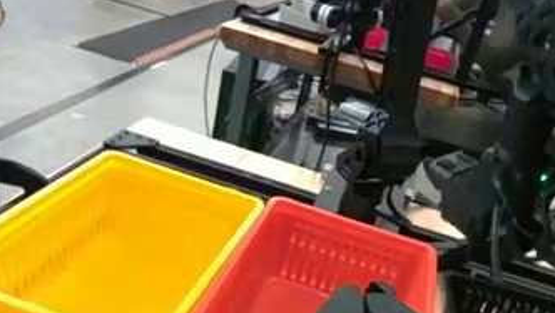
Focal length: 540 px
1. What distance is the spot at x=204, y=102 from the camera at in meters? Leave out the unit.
3.54
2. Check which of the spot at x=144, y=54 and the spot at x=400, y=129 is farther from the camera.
spot at x=144, y=54
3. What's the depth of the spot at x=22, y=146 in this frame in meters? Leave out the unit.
2.63
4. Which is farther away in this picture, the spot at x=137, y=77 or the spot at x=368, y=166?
spot at x=137, y=77
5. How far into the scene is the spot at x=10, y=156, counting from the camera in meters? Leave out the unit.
2.53
